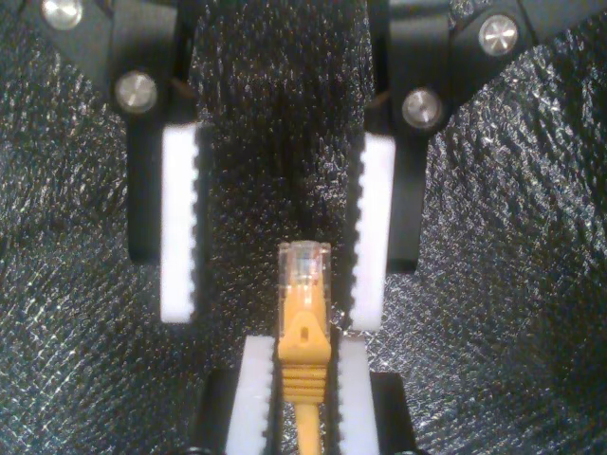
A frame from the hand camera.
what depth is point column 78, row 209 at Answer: 40.4 centimetres
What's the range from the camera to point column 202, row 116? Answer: 40.6 centimetres
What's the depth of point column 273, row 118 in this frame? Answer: 40.7 centimetres
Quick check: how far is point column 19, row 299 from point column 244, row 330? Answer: 15.8 centimetres
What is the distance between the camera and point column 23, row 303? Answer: 40.5 centimetres
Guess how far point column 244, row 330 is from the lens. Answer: 40.5 centimetres
